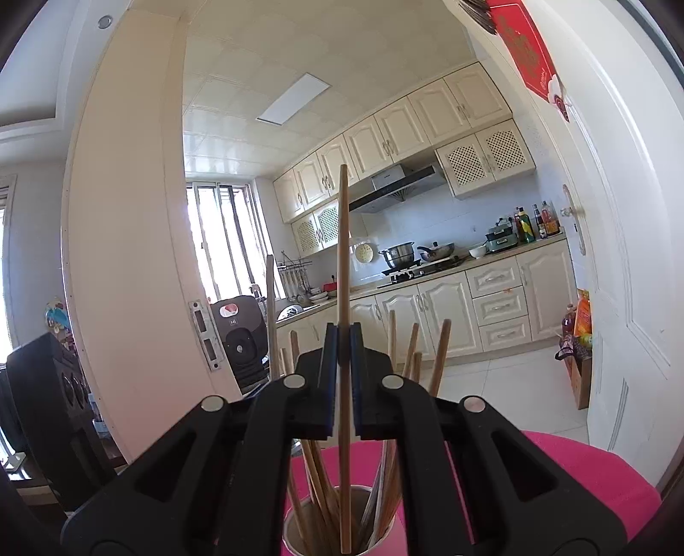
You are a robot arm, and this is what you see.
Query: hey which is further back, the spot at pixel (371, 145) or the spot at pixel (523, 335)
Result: The spot at pixel (371, 145).
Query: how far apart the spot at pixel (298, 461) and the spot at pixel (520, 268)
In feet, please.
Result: Approx. 5.9 ft.
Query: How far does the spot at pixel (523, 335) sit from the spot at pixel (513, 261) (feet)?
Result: Approx. 1.9 ft.
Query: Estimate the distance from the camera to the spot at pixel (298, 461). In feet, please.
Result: Approx. 1.1 ft.
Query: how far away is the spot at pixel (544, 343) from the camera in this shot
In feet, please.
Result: Approx. 4.8 ft.
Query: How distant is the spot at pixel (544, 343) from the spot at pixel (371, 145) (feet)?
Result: Approx. 7.3 ft.
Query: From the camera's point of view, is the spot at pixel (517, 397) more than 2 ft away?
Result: Yes.
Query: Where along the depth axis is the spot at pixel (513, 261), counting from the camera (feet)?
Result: Approx. 5.2 ft.
